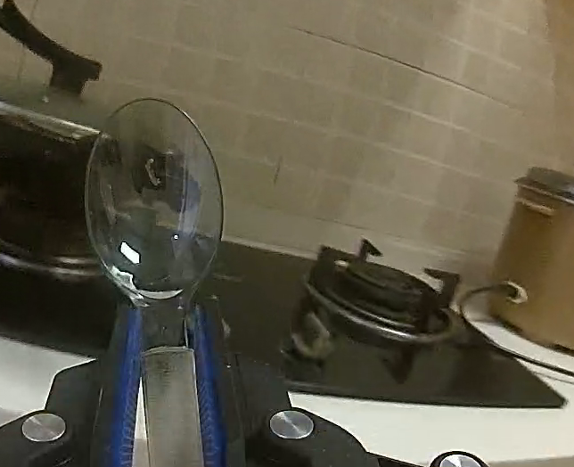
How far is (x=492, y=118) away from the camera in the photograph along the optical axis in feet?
3.293

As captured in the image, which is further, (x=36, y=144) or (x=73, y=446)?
(x=36, y=144)

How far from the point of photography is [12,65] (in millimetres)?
757

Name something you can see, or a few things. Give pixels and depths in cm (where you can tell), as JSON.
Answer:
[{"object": "brown rice cooker", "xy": [571, 264], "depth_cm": 74.9}, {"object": "lidded wok", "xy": [10, 123], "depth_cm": 42.1}, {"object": "clear plastic spoon", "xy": [153, 211]}, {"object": "black hob", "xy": [258, 309], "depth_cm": 58.5}]

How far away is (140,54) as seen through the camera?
809 mm

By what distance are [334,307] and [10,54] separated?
620 millimetres

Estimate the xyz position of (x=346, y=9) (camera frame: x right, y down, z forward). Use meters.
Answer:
(0.112, -0.374, 0.876)

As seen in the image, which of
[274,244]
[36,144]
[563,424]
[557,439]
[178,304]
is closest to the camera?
[178,304]

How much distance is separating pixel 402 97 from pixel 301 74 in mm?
193

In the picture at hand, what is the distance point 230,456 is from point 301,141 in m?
0.860

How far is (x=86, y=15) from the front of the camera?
30.26 inches

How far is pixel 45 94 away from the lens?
484mm

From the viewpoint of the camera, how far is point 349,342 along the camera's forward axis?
571 millimetres

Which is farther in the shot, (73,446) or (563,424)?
(563,424)

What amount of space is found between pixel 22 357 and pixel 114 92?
563mm

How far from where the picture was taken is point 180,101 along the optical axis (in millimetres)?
846

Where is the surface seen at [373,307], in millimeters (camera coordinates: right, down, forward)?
(108, 90, 663)

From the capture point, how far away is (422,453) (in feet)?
1.306
